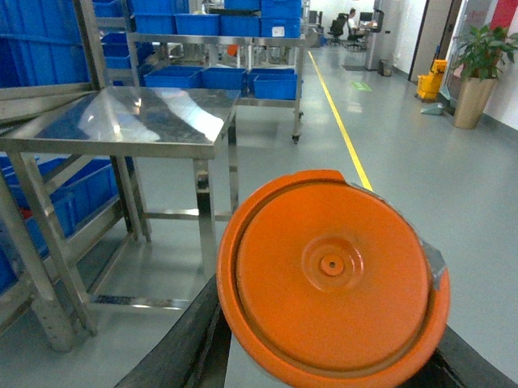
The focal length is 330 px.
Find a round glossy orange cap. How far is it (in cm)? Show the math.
Position in the image: (329, 298)
Edges: (243, 203), (413, 373)
Span in pixels = √((413 − 243)² + (373 − 203)²) = 240 px
Physical span ≈ 4.7 cm
Distance from the camera = focal length × physical span ÷ span in pixels = 330 × 4.7 ÷ 240 = 6.5 cm
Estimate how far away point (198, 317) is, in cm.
6.9
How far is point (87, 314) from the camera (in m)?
1.13
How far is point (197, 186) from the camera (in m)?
0.84
